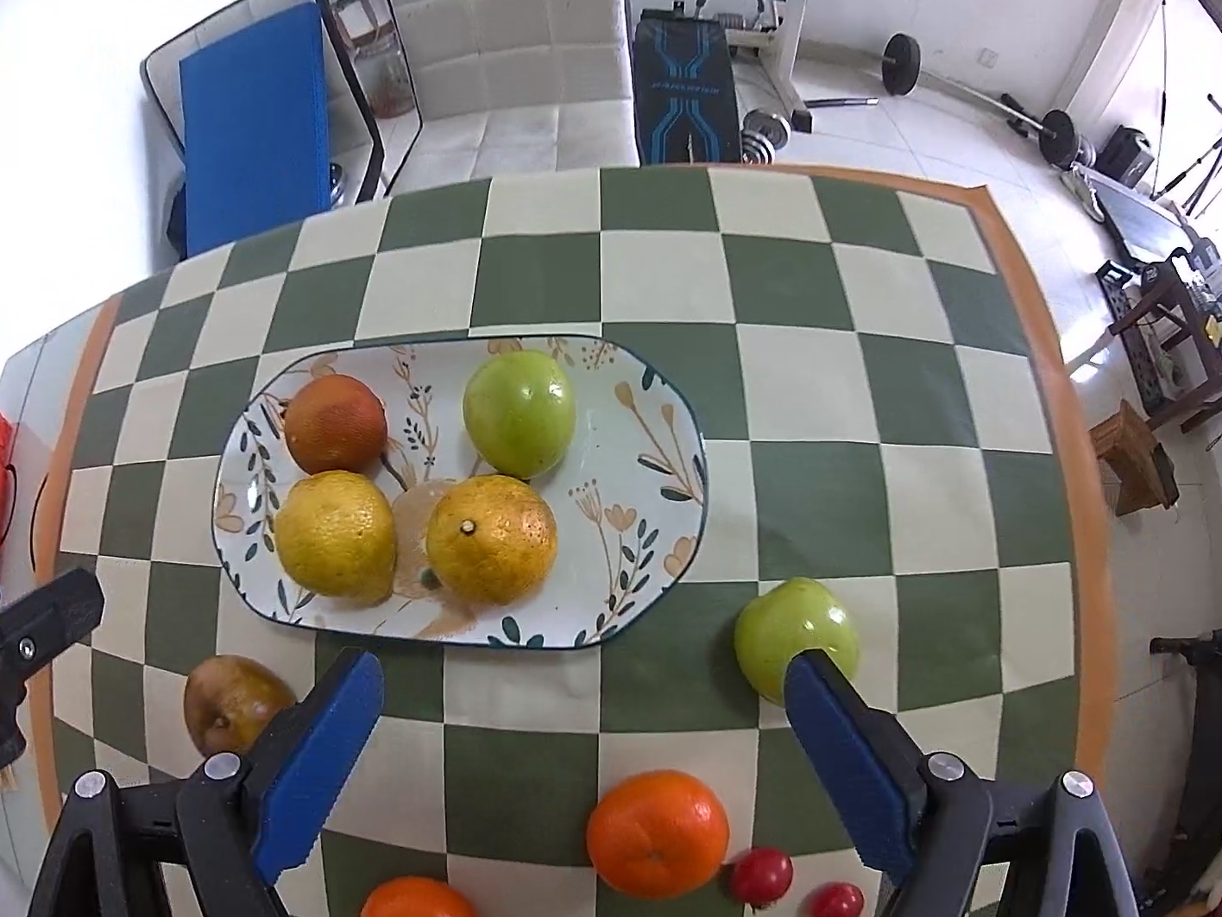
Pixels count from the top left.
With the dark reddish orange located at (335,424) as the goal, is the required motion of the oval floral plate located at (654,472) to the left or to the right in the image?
left
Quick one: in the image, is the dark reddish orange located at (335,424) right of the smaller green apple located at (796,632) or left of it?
left
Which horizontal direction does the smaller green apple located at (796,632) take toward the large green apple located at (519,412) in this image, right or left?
left
